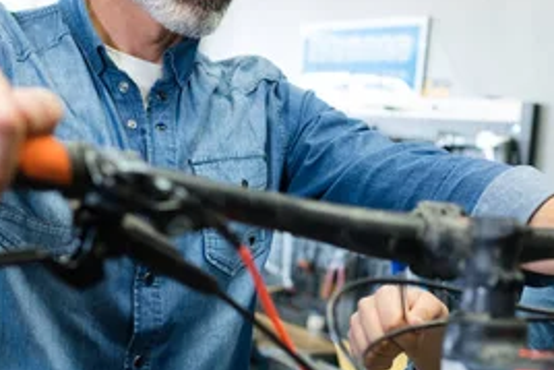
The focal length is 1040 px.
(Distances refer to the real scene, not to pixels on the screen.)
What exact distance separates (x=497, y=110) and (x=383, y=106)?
18.7 inches

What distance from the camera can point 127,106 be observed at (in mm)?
1184

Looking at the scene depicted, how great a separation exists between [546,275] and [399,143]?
0.97ft

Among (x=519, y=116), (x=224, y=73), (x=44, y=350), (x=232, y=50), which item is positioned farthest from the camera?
(x=232, y=50)

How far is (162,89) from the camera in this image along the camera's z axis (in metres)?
1.21

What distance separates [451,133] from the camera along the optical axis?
3331mm

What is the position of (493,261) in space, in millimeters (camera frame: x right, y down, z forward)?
(137, 49, 655)

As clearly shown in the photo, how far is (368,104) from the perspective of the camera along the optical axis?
3.55 m

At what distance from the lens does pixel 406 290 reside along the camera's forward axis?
0.99 meters

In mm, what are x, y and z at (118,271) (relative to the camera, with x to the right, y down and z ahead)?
(-160, 88, 1095)

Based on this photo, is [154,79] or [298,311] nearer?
[154,79]

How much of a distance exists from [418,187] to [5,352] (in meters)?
0.46

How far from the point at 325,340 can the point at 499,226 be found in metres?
2.60

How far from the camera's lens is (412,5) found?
3.69 metres

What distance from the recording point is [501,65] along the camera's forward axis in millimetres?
3244

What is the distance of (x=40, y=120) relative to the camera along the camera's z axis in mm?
626

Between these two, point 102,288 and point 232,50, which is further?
point 232,50

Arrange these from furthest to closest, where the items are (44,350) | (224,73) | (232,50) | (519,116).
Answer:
(232,50)
(519,116)
(224,73)
(44,350)

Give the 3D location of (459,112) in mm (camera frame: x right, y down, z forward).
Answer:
(572, -226, 3213)

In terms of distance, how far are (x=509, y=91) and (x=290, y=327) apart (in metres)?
1.04

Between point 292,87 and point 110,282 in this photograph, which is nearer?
point 110,282

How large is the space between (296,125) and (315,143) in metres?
0.04

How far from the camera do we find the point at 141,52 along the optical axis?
1.25 m
